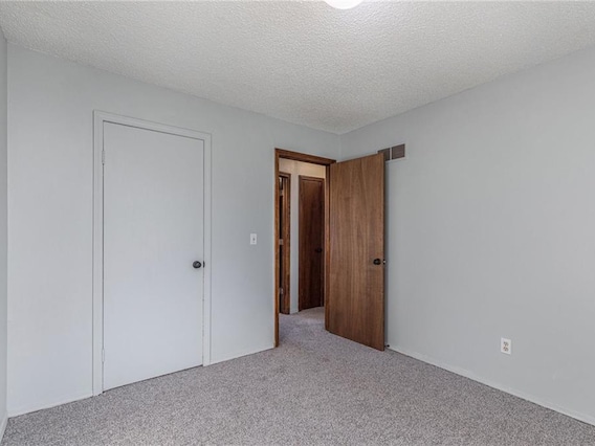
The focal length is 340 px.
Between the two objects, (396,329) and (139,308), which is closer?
(139,308)

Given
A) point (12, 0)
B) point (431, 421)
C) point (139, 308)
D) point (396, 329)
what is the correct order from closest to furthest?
point (12, 0) → point (431, 421) → point (139, 308) → point (396, 329)

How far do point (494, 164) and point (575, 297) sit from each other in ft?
3.53

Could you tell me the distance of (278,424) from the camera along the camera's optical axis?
2.10 meters

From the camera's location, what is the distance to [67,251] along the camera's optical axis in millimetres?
2350

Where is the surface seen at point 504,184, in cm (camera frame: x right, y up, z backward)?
(158, 29, -256)

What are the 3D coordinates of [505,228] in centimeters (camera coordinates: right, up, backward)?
(159, -4, -255)

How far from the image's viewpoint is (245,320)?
330cm

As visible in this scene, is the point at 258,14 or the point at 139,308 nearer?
the point at 258,14

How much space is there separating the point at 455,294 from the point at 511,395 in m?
0.81

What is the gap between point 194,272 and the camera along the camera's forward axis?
296cm

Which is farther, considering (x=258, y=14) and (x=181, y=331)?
(x=181, y=331)

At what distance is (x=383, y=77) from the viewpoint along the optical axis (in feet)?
8.53

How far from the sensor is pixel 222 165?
10.3 ft

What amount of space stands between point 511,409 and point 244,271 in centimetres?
236

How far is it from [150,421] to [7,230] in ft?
4.90

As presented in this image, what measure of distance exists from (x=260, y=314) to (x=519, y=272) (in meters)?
2.29

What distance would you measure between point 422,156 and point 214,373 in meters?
2.70

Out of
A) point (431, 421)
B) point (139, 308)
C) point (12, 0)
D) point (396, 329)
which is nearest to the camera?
point (12, 0)

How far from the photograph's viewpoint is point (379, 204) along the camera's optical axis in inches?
134

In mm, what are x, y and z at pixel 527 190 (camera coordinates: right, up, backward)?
(1672, 240, -2423)

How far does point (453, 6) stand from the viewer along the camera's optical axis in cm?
176

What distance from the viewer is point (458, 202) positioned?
2.87 meters
